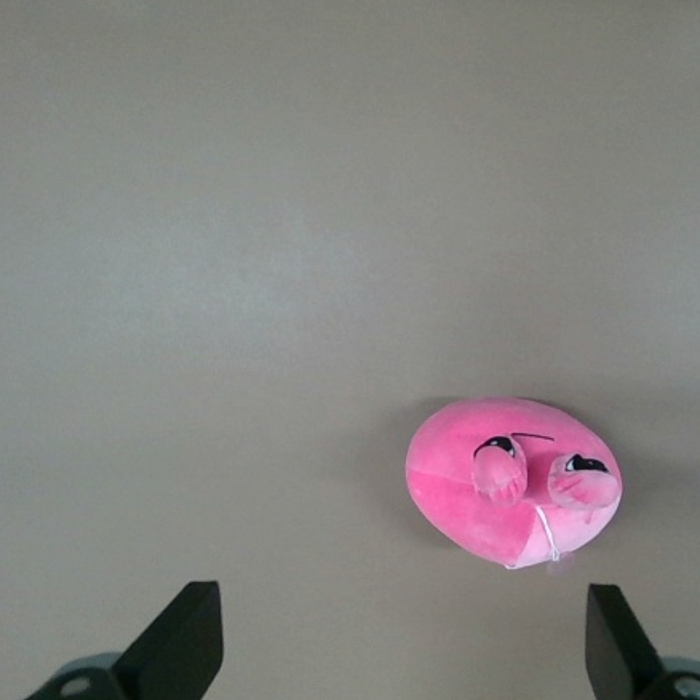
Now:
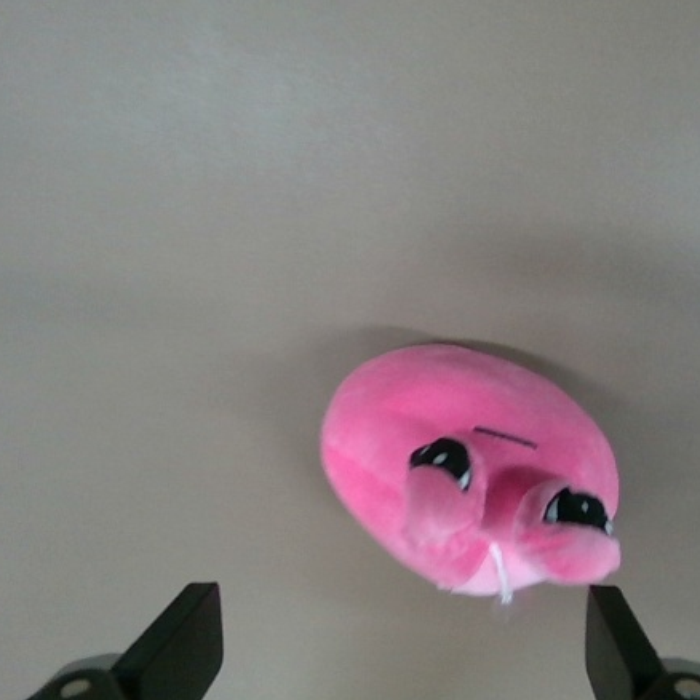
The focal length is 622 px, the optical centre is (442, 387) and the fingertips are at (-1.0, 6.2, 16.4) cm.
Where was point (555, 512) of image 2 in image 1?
[572, 465]
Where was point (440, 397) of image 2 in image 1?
[485, 419]
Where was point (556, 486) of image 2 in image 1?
[571, 454]
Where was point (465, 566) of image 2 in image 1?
[523, 529]
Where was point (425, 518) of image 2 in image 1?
[491, 472]
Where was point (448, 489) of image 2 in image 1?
[503, 454]
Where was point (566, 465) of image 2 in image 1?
[576, 448]
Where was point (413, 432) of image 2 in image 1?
[471, 443]
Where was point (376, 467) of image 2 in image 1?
[450, 474]
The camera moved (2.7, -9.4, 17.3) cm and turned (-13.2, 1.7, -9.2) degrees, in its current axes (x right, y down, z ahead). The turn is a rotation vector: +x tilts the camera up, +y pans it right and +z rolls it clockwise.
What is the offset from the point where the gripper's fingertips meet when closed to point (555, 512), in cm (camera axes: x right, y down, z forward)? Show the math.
Match in image 1: (572, 465)
Lens distortion: small
Without the rotation = (572, 465) rotated by (13.2, -1.7, 9.2) degrees = (550, 340)
Parallax in y = 340 − 512 = -172 px
Pixels from centre = 340 − 387 = -47 px
Depth = (focal length × move down − pixels from centre × move ahead) / parallax = (622 × (-9.4) − (-47) × 17.3) / (-172) = (-5846.8 − (-813.1)) / (-172) = -5033.7 / (-172) = 29.3 cm
Right of the camera = (x − centre x) × depth / focal length = (555 − 442) × 29.3 / 622 = 5.3 cm
Down from the camera = (y − centre y) × depth / focal length = (512 − 387) × 29.3 / 622 = 5.9 cm
From the fingertips = (right, down, depth) − fingertips = (5.3, 5.9, 29.3) − (-1.0, 6.2, 16.4) = (6.3, -0.3, 12.9) cm
Would closing now pinch that exact spot? no
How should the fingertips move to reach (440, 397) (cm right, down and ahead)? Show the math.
Match in image 1: (485, 419)
Lens distortion: small
Without the rotation = (485, 419) rotated by (13.2, -1.7, 9.2) degrees = (473, 280)
Parallax in y = 280 − 397 = -117 px
Pixels from centre = 280 − 387 = -107 px
Depth = (focal length × move down − pixels from centre × move ahead) / parallax = (622 × (-9.4) − (-107) × 17.3) / (-117) = (-5846.8 − (-1851.1)) / (-117) = -3995.7 / (-117) = 34.2 cm
Right of the camera = (x − centre x) × depth / focal length = (440 − 442) × 34.2 / 622 = -0.1 cm
Down from the camera = (y − centre y) × depth / focal length = (397 − 387) × 34.2 / 622 = 0.5 cm
From the fingertips = (right, down, depth) − fingertips = (-0.1, 0.5, 34.2) − (-1.0, 6.2, 16.4) = (0.9, -5.7, 17.8) cm
Would closing now pinch that exact spot? no
